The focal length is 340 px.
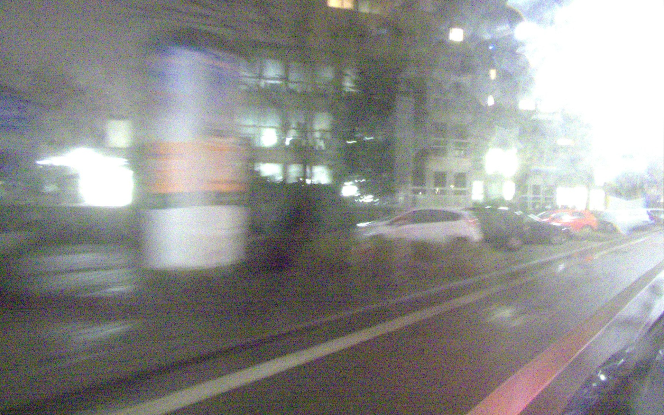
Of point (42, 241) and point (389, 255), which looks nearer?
point (389, 255)

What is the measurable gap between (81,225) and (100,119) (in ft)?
16.1

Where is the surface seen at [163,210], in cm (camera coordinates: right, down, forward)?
(-277, 12, 581)

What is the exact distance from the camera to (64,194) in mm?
21096

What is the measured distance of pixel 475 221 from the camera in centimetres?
1015

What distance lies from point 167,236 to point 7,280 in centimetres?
282

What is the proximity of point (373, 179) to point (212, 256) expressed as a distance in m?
9.99

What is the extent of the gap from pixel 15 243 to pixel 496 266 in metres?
11.7

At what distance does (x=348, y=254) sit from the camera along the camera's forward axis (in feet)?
25.2

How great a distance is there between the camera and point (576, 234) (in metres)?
16.3

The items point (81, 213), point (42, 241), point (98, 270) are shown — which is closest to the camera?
point (98, 270)

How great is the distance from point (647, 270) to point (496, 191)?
110 ft

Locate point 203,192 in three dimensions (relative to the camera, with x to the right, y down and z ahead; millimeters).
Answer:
(-2086, -176, 5782)

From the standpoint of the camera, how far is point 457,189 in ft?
94.6

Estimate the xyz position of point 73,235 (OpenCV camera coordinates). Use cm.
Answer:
(-872, 104, 1177)

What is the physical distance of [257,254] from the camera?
8073 millimetres

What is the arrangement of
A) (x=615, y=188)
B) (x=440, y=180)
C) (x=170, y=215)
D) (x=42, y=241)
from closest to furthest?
(x=170, y=215) < (x=42, y=241) < (x=440, y=180) < (x=615, y=188)

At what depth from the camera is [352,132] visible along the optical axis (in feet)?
51.8

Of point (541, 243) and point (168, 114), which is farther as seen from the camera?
point (541, 243)

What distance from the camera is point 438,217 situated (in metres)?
10.2

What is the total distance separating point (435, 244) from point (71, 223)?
1254 cm

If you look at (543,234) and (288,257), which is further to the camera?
(543,234)

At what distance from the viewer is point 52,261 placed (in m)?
7.49
